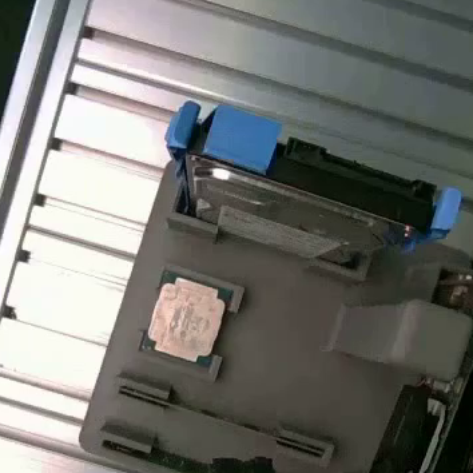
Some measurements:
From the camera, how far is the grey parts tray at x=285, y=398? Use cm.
34.9
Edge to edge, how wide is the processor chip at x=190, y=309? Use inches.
1.7
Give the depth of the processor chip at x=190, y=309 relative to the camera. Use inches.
13.2
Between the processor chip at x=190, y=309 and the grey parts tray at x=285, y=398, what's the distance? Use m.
0.087
